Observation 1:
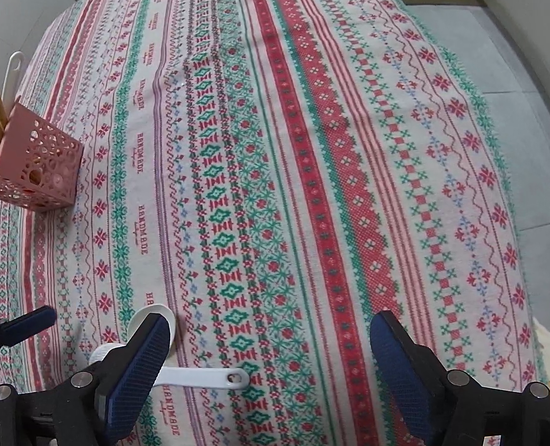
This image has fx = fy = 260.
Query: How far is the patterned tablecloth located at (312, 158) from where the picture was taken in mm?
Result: 201 mm
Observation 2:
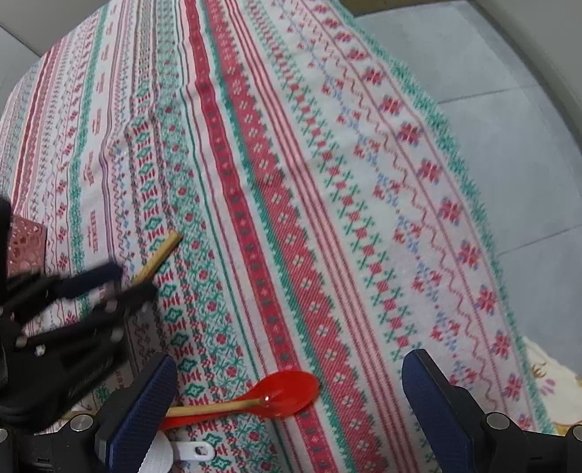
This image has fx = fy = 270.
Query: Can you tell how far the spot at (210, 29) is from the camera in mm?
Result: 249 mm
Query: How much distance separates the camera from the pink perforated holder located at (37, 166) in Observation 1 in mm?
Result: 188 mm
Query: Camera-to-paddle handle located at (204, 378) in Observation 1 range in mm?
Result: 177 mm
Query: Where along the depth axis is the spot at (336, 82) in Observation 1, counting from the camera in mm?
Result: 207 mm
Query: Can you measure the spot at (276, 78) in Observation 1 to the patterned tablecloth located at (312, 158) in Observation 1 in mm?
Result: 78 mm
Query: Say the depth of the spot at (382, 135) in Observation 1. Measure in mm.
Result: 193 mm
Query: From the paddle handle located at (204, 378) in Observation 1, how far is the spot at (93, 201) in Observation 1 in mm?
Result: 181 mm
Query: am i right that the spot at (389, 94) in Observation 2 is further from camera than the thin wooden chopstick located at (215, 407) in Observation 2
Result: yes
